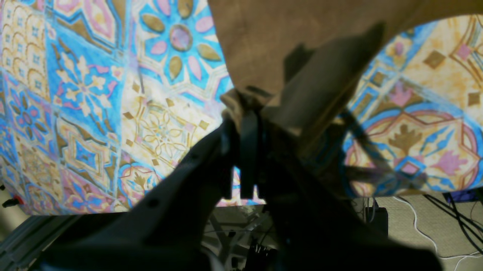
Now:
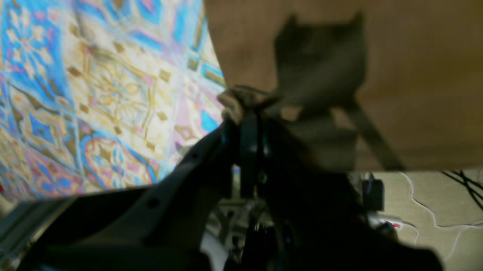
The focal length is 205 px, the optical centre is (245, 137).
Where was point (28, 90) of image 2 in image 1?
[80, 124]
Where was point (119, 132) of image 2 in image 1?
[156, 164]
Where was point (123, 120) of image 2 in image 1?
[161, 155]
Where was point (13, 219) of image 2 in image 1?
[27, 230]
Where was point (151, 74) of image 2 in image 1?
[192, 123]
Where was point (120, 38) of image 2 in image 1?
[172, 97]
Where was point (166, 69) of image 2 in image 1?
[205, 120]
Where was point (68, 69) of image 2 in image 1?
[124, 114]
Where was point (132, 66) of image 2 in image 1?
[178, 116]
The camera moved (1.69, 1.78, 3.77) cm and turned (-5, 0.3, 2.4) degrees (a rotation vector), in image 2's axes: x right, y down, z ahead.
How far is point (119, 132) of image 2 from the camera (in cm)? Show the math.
Match in image 1: (156, 164)
Lens distortion: small
Without the rotation = (156, 164) rotated by (5, -0.3, -2.4) degrees = (156, 150)
Parallax in x = 156 - 119 = 37 px
Pixels from centre = 156 - 245 = -89 px
Depth = (focal length · move right - pixels from centre · move ahead) / parallax = (205 · 1.69 - (-89) · 3.77) / 37 = (346.45 - (-335.53)) / 37 = 681.98 / 37 = 18.4 cm
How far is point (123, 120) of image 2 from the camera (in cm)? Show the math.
Match in image 1: (161, 155)
Lens distortion: small
Without the rotation = (161, 155) rotated by (5, -0.3, -2.4) degrees = (161, 141)
Parallax in x = 161 - 123 = 38 px
Pixels from centre = 161 - 245 = -84 px
Depth = (focal length · move right - pixels from centre · move ahead) / parallax = (205 · 1.69 - (-84) · 3.77) / 38 = (346.45 - (-316.68)) / 38 = 663.13 / 38 = 17.5 cm
